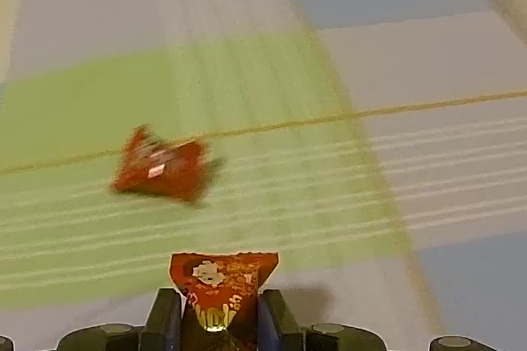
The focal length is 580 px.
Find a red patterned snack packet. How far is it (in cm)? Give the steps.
Position in the image: (153, 165)
Opposite edges: (122, 156), (203, 178)
Size in pixels = √((203 − 122)² + (178 − 156)²) = 84 px
Physical size ≈ 3.8 cm
Distance = focal length × physical size ÷ size in pixels = 580 × 3.8 ÷ 84 = 26.2 cm
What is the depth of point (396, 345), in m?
0.18
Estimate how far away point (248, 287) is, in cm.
14.4
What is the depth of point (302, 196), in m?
0.23
